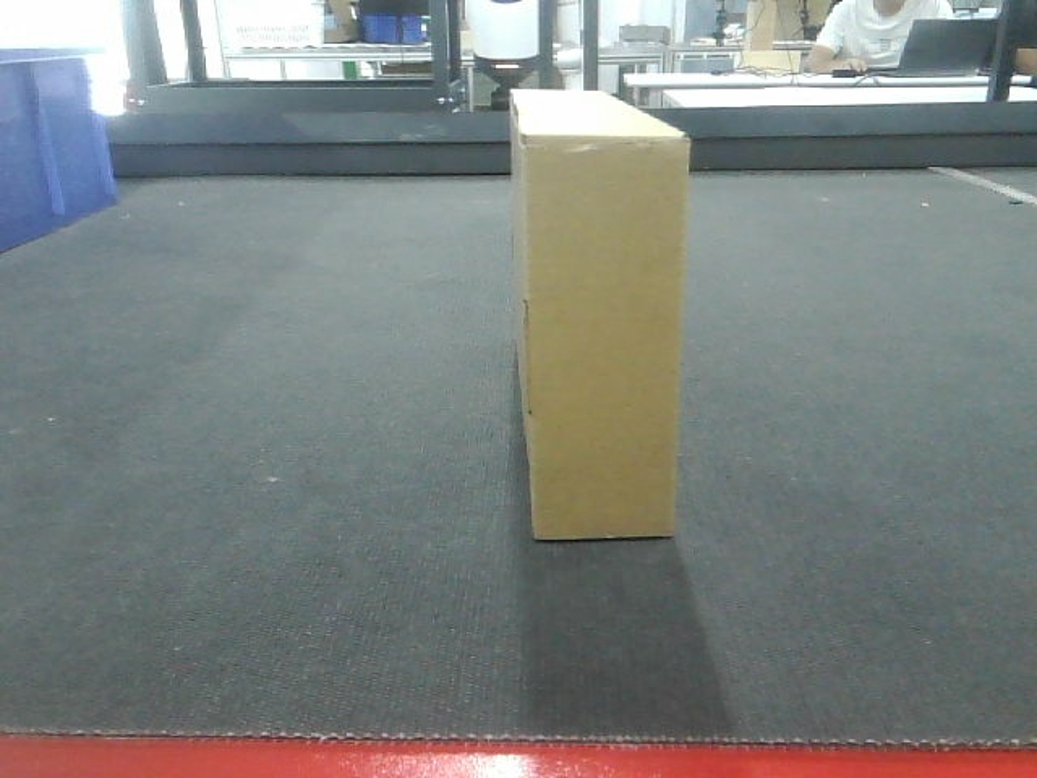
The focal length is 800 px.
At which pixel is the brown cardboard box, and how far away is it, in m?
(601, 175), 0.256 m
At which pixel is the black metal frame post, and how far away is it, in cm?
(446, 91), 177.4 cm
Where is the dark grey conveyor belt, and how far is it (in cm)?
(264, 461), 38.9 cm
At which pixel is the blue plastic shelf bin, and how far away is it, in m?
(57, 159), 0.799 m
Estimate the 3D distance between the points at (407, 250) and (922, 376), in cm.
46.4
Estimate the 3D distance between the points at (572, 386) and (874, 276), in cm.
45.4
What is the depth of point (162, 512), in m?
0.349
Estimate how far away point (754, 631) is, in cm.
26.7
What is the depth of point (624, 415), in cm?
28.7
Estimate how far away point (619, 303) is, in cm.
27.2
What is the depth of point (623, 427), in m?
0.289
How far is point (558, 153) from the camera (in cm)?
25.5
